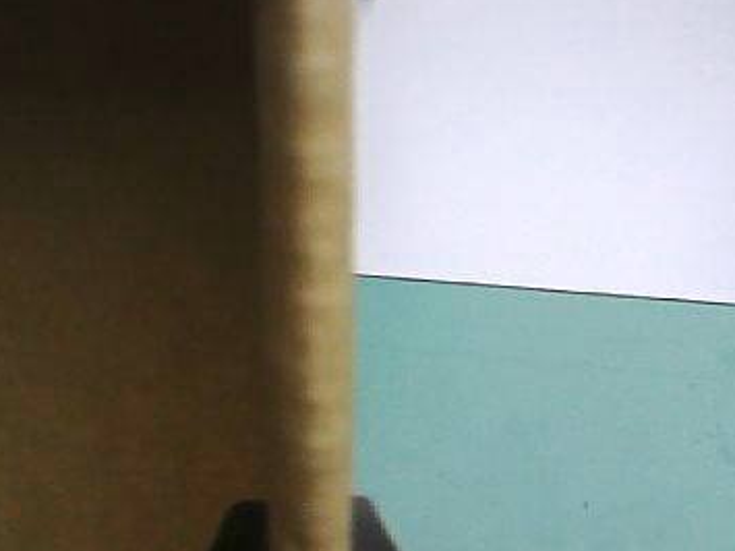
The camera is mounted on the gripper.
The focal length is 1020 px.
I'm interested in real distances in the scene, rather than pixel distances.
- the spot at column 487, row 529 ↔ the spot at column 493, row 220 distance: 0.215m
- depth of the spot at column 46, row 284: 0.167m
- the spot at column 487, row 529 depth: 0.500m
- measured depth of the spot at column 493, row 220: 0.646m
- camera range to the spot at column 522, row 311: 0.597m
